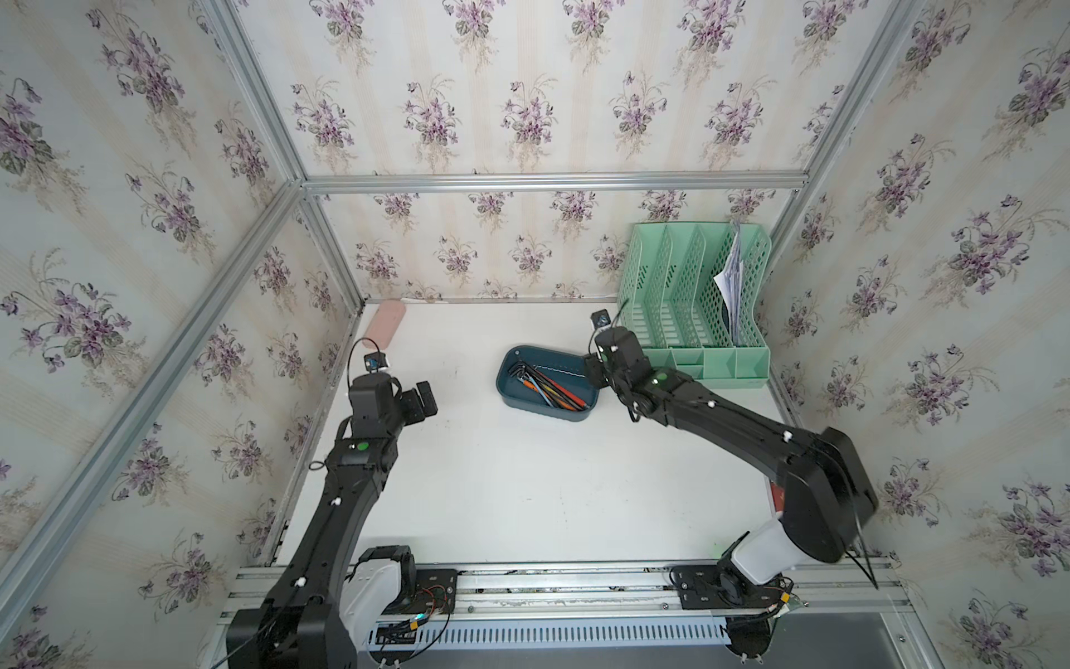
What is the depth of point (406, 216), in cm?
106.0
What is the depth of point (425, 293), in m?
1.25
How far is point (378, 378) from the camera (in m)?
0.64
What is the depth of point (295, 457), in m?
0.96
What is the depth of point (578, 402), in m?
0.99
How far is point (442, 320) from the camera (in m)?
1.28
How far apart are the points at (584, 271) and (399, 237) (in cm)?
52.7
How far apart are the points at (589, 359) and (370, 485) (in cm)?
42.8
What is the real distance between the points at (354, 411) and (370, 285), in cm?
71.2
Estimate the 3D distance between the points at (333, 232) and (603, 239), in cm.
72.4
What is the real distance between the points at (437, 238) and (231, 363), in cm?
55.9
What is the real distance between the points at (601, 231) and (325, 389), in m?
0.85
